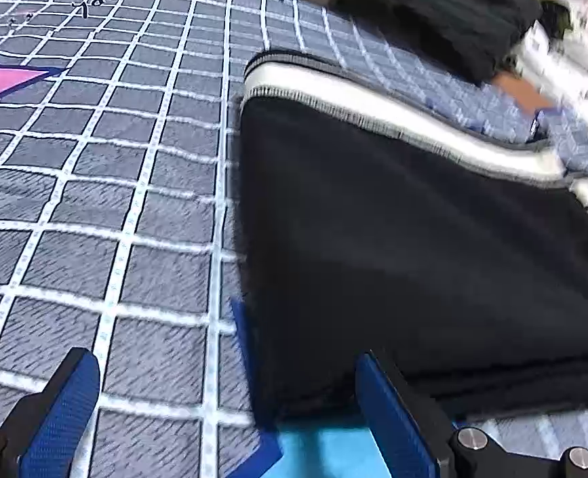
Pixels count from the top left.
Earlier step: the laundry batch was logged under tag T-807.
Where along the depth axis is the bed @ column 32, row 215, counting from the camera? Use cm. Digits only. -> 16.7
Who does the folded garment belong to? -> The photo doesn't show who owns it.
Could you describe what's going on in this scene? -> A black folded garment with a white band along one edge lies on a grey-blue fabric surface patterned with a white grid. Two blue and black gripper fingers reach in from the bottom, and another dark item sits in the background. Bits of pink and bright blue also show on the fabric.
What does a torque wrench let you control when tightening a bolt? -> How much turning force is applied
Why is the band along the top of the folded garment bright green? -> It isn't green; the band is white.
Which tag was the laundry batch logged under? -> It was logged under tag T-807.
